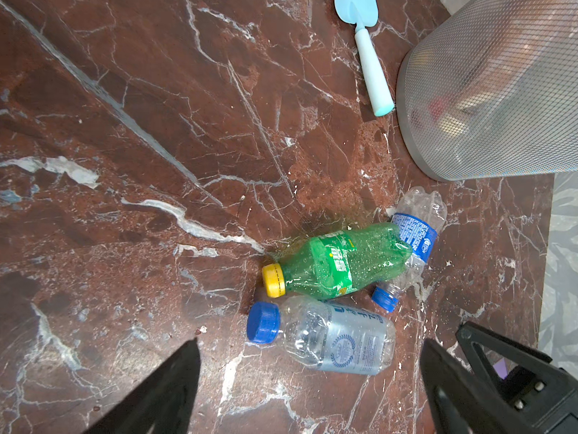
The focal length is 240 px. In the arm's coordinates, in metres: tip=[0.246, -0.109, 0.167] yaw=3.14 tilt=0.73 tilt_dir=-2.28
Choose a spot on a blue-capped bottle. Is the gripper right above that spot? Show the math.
Blue-capped bottle: at (338, 338)
Where the gripper would land: (221, 284)
Error right in the picture ≈ 0.095 m
Error up in the picture ≈ -0.048 m
Picture right, in the arm's axes = (cos(yaw), sin(yaw)) = (cos(3.14), sin(3.14)) = (-1.000, 0.002)
Picture up, in the arm's axes = (-sin(yaw), cos(yaw)) = (-0.002, -1.000)
Move = error right × picture right + error up × picture up = 0.095 × (-1.000, 0.002) + (-0.048) × (-0.002, -1.000) = (-0.095, 0.048) m
Goal = tip + move = (0.246, -0.109) + (-0.095, 0.048) = (0.151, -0.061) m
Distance to move = √((-0.095)² + 0.048²) = 0.106 m
Lined up (within 0.02 m)? 0.106 ≥ 0.02, so no
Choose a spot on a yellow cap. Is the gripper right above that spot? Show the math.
Yellow cap: at (273, 279)
Where the gripper would land: (221, 284)
Error right in the picture ≈ 0.040 m
Error up in the picture ≈ 0.004 m
Picture right, in the arm's axes = (cos(yaw), sin(yaw)) = (cos(3.14), sin(3.14)) = (-1.000, 0.002)
Picture up, in the arm's axes = (-sin(yaw), cos(yaw)) = (-0.002, -1.000)
Move = error right × picture right + error up × picture up = 0.040 × (-1.000, 0.002) + 0.004 × (-0.002, -1.000) = (-0.040, -0.004) m
Goal = tip + move = (0.246, -0.109) + (-0.040, -0.004) = (0.206, -0.113) m
Distance to move = √((-0.040)² + (-0.004)²) = 0.040 m
Lined up (within 0.02 m)? 0.040 ≥ 0.02, so no
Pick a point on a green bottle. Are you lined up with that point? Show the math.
Green bottle: at (343, 259)
Where the gripper would land: (221, 284)
Error right in the picture ≈ 0.101 m
Error up in the picture ≈ 0.020 m
Picture right, in the arm's axes = (cos(yaw), sin(yaw)) = (cos(3.14), sin(3.14)) = (-1.000, 0.002)
Picture up, in the arm's axes = (-sin(yaw), cos(yaw)) = (-0.002, -1.000)
Move = error right × picture right + error up × picture up = 0.101 × (-1.000, 0.002) + 0.020 × (-0.002, -1.000) = (-0.101, -0.020) m
Goal = tip + move = (0.246, -0.109) + (-0.101, -0.020) = (0.145, -0.129) m
Distance to move = √((-0.101)² + (-0.020)²) = 0.103 m
Lined up (within 0.02 m)? 0.103 ≥ 0.02, so no
